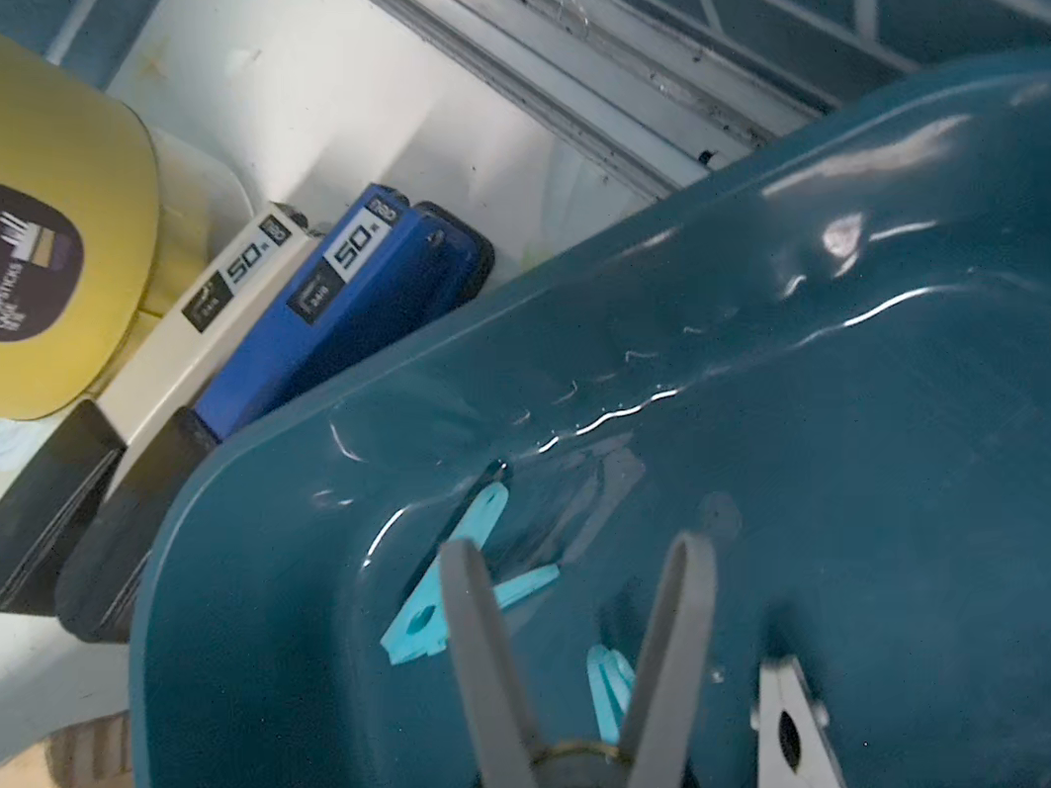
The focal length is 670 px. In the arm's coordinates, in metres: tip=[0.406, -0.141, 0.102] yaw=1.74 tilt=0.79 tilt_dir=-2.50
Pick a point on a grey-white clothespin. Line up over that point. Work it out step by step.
Grey-white clothespin: at (574, 754)
Going straight down, the gripper lands at: (572, 762)
Error right in the image ≈ 0.004 m
Error up in the image ≈ 0.003 m
Image right, in the arm's axes = (cos(yaw), sin(yaw)) = (cos(1.74), sin(1.74)) = (-0.168, 0.986)
Image up, in the arm's axes = (-sin(yaw), cos(yaw)) = (-0.986, -0.168)
Move = error right × image right + error up × image up = 0.004 × (-0.168, 0.986) + 0.003 × (-0.986, -0.168) = (-0.004, 0.003) m
Goal = tip + move = (0.406, -0.141) + (-0.004, 0.003) = (0.402, -0.138) m
Distance to move = √((-0.004)² + 0.003²) = 0.005 m
Already lined up (within 0.02 m)? 0.005 < 0.02, so yes
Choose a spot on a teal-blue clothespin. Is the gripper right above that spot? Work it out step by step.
Teal-blue clothespin: at (419, 631)
Going straight down, the gripper lands at: (572, 762)
Error right in the image ≈ -0.083 m
Error up in the image ≈ 0.005 m
Image right, in the arm's axes = (cos(yaw), sin(yaw)) = (cos(1.74), sin(1.74)) = (-0.168, 0.986)
Image up, in the arm's axes = (-sin(yaw), cos(yaw)) = (-0.986, -0.168)
Move = error right × image right + error up × image up = -0.083 × (-0.168, 0.986) + 0.005 × (-0.986, -0.168) = (0.009, -0.083) m
Goal = tip + move = (0.406, -0.141) + (0.009, -0.083) = (0.415, -0.224) m
Distance to move = √(0.009² + (-0.083)²) = 0.083 m
Lined up (within 0.02 m)? 0.083 ≥ 0.02, so no
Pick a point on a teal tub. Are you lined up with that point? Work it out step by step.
Teal tub: at (945, 260)
Going straight down, the gripper lands at: (572, 762)
Error right in the image ≈ 0.061 m
Error up in the image ≈ 0.090 m
Image right, in the arm's axes = (cos(yaw), sin(yaw)) = (cos(1.74), sin(1.74)) = (-0.168, 0.986)
Image up, in the arm's axes = (-sin(yaw), cos(yaw)) = (-0.986, -0.168)
Move = error right × image right + error up × image up = 0.061 × (-0.168, 0.986) + 0.090 × (-0.986, -0.168) = (-0.099, 0.045) m
Goal = tip + move = (0.406, -0.141) + (-0.099, 0.045) = (0.307, -0.096) m
Distance to move = √((-0.099)² + 0.045²) = 0.109 m
Lined up (within 0.02 m)? 0.109 ≥ 0.02, so no
